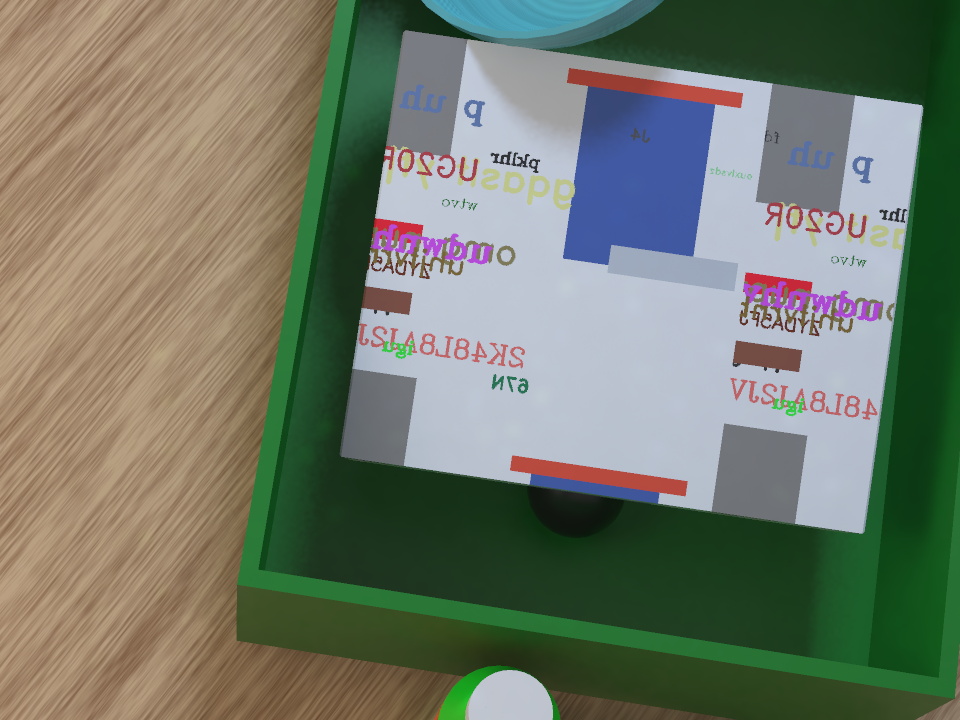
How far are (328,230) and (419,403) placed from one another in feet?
0.46

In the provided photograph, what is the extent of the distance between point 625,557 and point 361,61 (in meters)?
0.24

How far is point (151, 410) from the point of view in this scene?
41.19 inches

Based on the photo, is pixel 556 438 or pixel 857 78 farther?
pixel 857 78

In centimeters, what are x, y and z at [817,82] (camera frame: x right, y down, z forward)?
(14.6, -12.0, 110.9)

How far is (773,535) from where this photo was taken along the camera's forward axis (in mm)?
1053

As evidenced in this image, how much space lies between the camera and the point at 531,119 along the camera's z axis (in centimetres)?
96.4

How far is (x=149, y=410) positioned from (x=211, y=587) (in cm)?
7.7

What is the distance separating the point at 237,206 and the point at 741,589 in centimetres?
26.2

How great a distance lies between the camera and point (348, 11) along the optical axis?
3.189 feet

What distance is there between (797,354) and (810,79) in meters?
0.19

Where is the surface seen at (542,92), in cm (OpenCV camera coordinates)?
(2.3, -10.0, 96.4)

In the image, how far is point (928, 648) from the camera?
3.102ft

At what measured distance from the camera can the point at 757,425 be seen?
3.137 feet

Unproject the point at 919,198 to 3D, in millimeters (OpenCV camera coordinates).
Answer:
(186, -68, 1090)

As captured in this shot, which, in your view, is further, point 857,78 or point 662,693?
point 857,78

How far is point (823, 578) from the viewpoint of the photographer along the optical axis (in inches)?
41.34

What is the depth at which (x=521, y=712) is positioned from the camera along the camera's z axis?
905 mm

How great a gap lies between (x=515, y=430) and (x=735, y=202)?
0.12m

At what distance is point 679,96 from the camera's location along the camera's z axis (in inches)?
37.94
